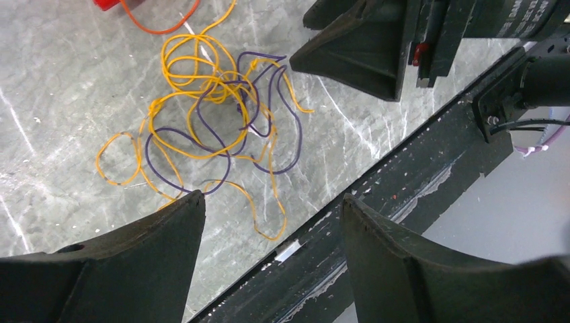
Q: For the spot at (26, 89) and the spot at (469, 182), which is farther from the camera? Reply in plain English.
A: That would be the spot at (469, 182).
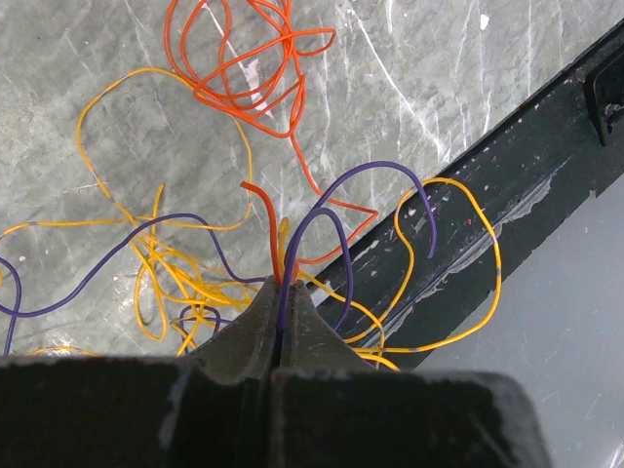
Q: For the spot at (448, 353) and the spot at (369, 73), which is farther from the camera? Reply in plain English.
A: That would be the spot at (448, 353).
